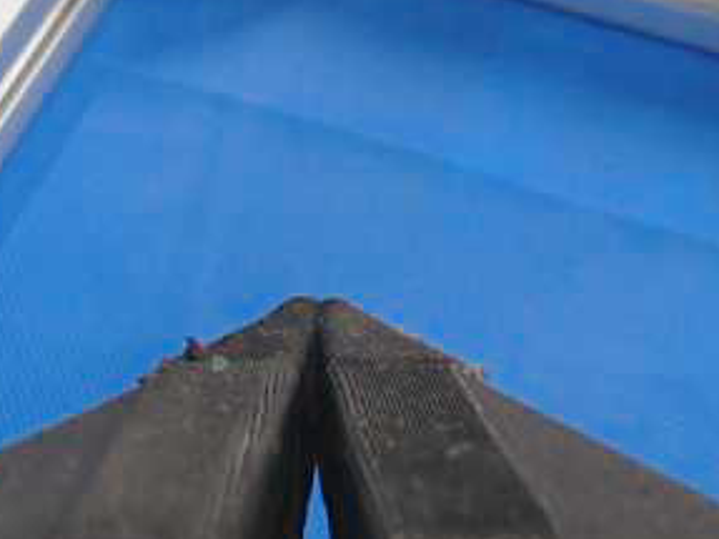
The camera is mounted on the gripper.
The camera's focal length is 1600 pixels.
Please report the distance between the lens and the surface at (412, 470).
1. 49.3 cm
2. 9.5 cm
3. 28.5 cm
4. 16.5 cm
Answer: 2
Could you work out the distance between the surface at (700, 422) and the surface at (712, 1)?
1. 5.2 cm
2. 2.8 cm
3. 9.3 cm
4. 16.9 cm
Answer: 3
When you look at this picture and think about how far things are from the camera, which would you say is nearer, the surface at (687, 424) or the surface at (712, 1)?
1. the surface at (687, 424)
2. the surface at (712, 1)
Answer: 1
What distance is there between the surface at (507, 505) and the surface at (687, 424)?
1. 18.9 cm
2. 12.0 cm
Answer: 1
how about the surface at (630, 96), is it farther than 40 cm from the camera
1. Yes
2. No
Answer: 2
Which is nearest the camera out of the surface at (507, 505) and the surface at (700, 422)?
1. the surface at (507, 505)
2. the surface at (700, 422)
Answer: 1
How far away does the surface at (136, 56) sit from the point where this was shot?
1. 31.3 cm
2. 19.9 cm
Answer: 1
